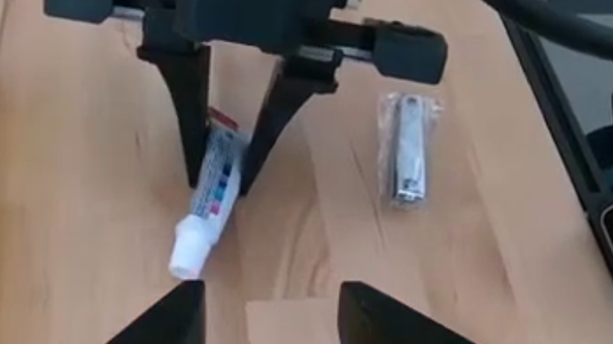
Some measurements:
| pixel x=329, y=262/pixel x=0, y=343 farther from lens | Pixel x=329, y=262 |
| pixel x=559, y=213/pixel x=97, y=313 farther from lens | Pixel x=559, y=213 |
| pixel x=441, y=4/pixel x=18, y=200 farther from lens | Pixel x=441, y=4 |
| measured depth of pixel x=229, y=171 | 29 cm |
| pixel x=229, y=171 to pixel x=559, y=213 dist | 19 cm |
